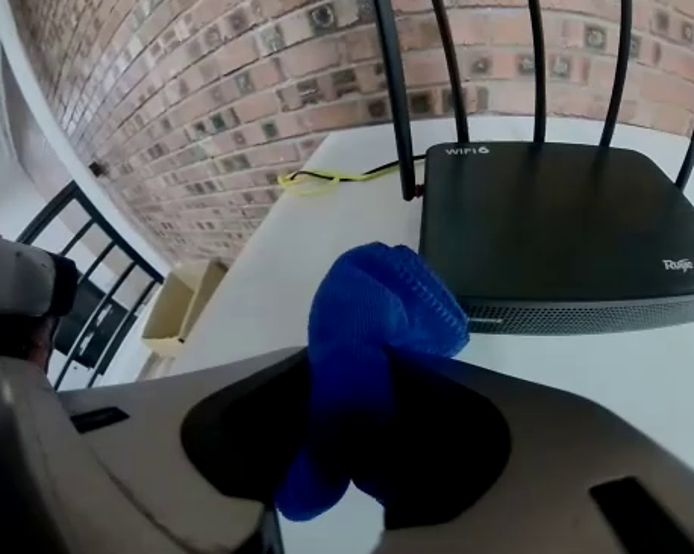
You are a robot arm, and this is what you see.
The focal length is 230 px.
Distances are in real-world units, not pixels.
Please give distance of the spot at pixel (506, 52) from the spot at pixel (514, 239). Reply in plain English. Looks like 373 mm.
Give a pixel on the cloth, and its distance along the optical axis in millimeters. (375, 315), 97 mm
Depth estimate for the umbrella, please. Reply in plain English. I can't find the umbrella in this picture.
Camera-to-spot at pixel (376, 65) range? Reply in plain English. 289 mm from the camera.
